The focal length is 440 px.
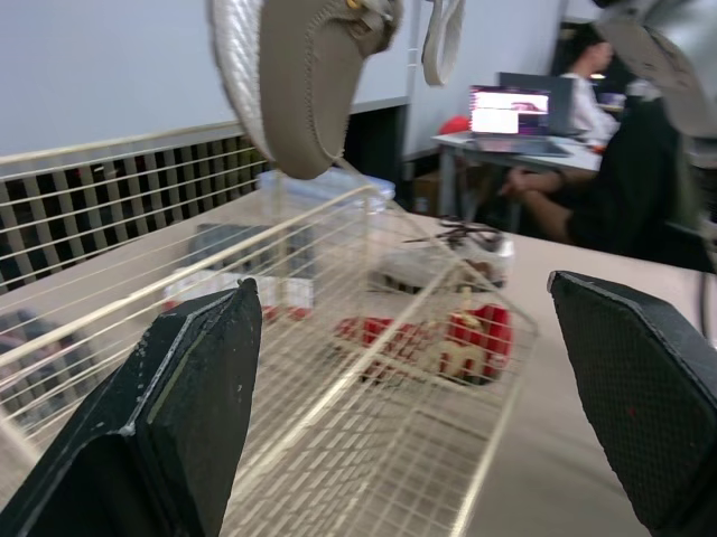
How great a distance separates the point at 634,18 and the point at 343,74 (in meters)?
0.153

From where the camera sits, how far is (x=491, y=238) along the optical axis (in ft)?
1.763

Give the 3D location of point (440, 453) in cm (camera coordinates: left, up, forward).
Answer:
(-5.7, -14.2, 32.2)

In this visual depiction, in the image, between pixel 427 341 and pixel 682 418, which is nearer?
pixel 682 418

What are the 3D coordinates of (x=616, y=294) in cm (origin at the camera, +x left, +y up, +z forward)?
(-4.6, -0.6, 7.9)

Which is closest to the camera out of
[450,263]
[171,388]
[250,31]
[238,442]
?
[171,388]

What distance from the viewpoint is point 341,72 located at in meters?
0.234

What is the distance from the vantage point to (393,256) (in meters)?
0.555

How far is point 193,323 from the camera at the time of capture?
0.233ft

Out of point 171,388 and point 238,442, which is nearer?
point 171,388

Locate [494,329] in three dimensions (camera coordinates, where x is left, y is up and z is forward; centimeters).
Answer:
(-11.7, -6.0, 39.2)

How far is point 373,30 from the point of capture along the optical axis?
23.1 centimetres

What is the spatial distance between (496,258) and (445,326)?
210 mm

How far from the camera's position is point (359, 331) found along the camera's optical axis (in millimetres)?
403

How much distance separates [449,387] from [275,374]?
0.151 meters

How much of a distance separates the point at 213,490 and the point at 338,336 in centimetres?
34.8

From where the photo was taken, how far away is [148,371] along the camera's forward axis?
0.199 feet

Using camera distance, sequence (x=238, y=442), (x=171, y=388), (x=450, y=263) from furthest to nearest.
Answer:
(x=450, y=263), (x=238, y=442), (x=171, y=388)

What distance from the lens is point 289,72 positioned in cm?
20.7

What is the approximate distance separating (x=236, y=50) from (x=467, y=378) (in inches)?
12.71

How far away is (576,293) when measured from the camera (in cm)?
9.2

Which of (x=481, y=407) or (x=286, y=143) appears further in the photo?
(x=481, y=407)
